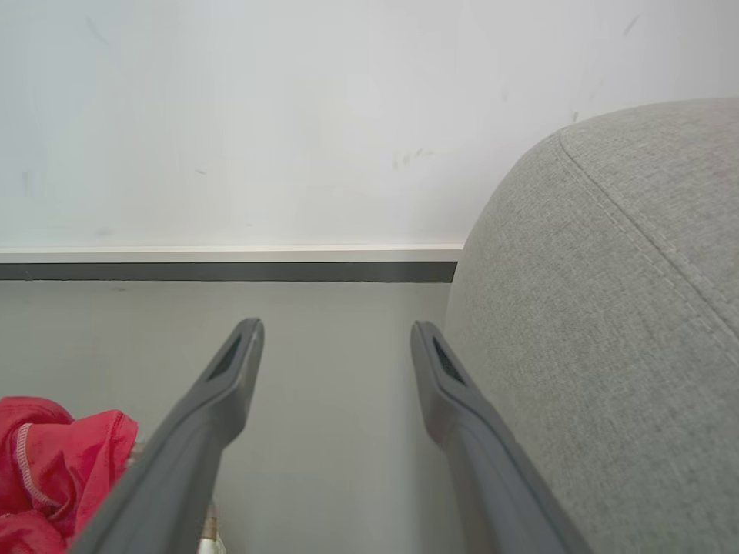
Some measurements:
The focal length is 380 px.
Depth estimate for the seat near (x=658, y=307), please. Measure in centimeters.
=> roughly 13.3 cm
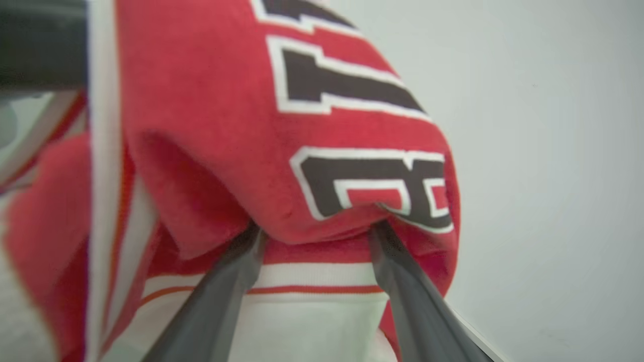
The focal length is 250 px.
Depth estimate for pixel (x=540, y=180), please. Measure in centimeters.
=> roughly 31.4 cm
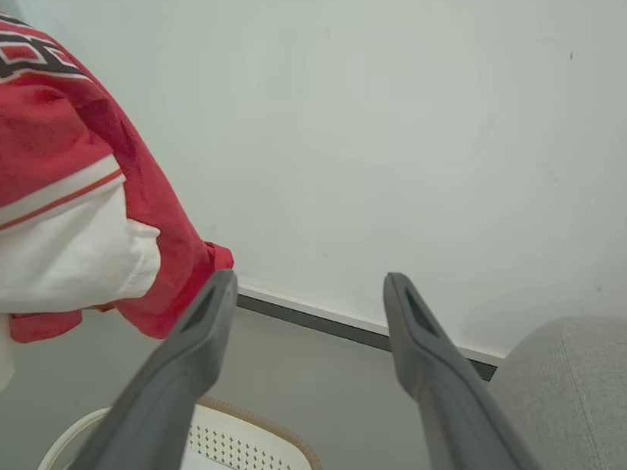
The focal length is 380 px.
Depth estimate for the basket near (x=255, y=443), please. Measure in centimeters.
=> roughly 48.4 cm
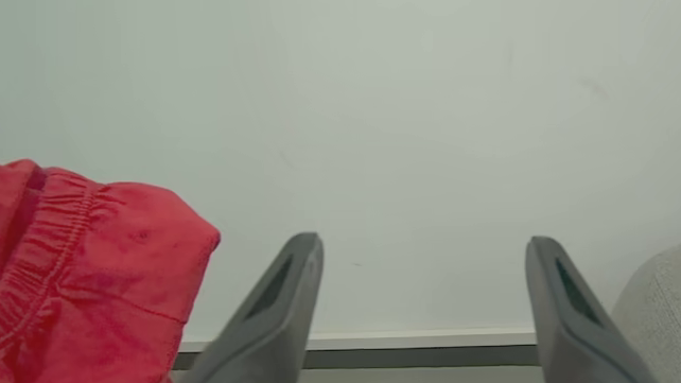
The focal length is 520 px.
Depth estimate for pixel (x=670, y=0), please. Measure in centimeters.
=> roughly 55.1 cm
